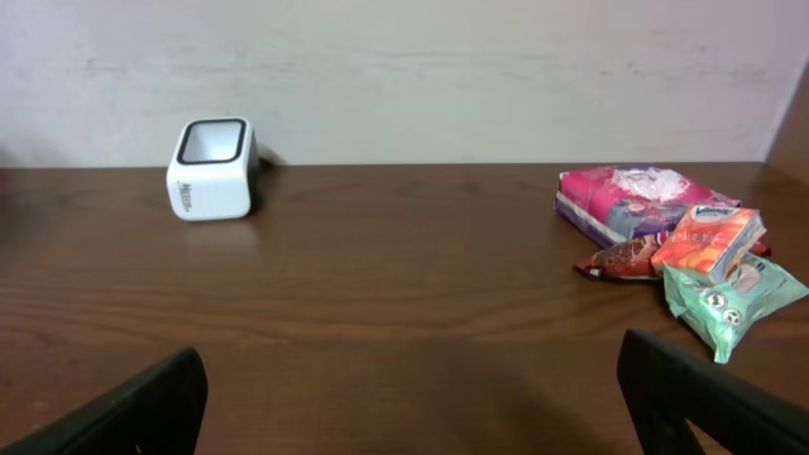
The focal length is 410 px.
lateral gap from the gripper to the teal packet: right by 24 cm
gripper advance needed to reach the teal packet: 18 cm
